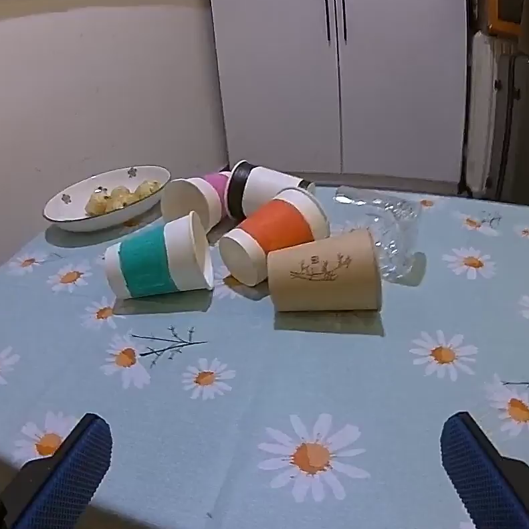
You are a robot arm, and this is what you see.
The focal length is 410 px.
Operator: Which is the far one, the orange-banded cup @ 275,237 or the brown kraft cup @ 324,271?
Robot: The orange-banded cup
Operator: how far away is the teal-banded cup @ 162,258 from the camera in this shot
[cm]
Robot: 35.1 centimeters
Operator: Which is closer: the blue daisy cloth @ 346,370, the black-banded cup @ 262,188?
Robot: The blue daisy cloth
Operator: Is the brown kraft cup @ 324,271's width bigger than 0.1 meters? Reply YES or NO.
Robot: NO
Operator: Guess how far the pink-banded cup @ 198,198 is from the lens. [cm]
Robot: 44.4 centimeters
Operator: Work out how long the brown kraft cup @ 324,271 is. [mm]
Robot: 87 millimeters
